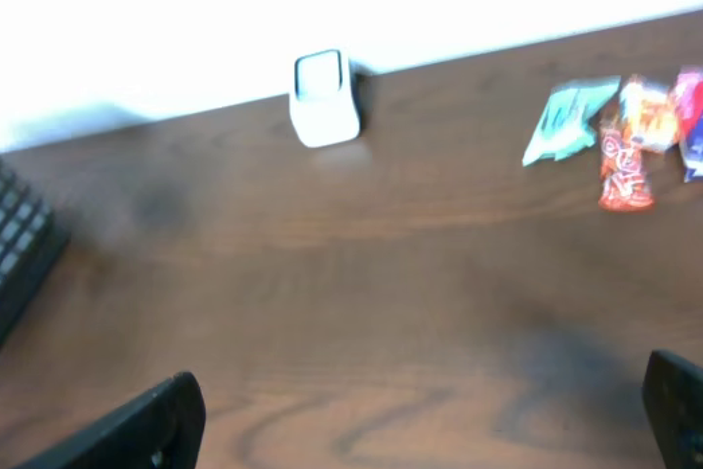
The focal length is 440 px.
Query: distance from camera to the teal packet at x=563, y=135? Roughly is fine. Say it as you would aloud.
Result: Four hundred eighty-two millimetres.
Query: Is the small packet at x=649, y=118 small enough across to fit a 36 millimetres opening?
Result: No.
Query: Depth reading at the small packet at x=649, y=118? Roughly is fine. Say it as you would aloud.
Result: Four hundred sixty-two millimetres.
